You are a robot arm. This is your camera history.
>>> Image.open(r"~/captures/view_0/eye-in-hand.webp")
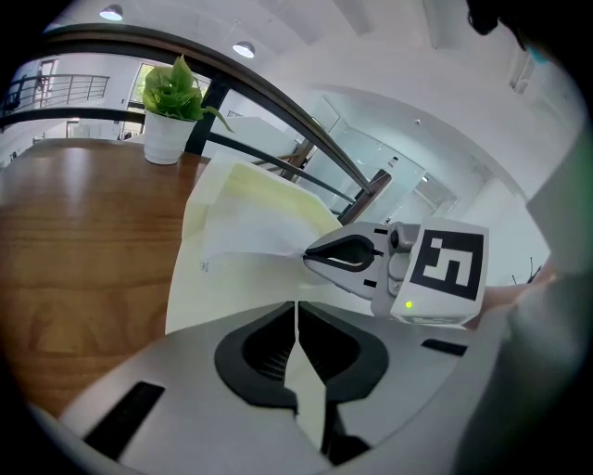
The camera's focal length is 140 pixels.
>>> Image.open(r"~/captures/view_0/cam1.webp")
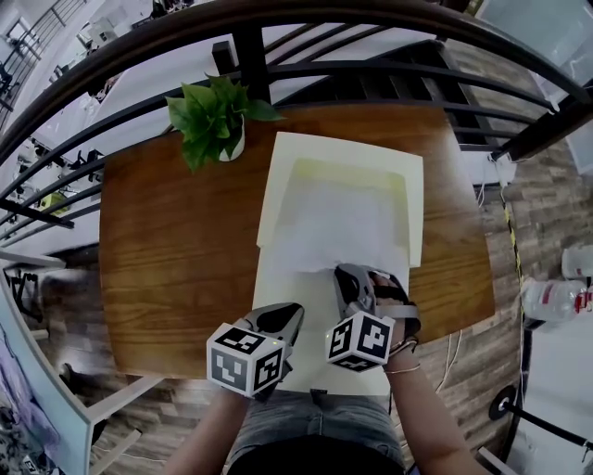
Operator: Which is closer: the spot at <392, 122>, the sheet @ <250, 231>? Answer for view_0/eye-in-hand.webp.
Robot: The sheet @ <250, 231>, it seems.
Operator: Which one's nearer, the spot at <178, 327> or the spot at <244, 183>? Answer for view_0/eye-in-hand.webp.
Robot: The spot at <178, 327> is nearer.
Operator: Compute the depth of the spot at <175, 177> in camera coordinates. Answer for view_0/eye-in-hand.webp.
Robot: Depth: 0.205 m.
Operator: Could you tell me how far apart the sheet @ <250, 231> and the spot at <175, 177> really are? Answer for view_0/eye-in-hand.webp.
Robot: That's roughly 0.188 m.
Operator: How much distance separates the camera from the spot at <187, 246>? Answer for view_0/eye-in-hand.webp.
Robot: 0.138 m, roughly.
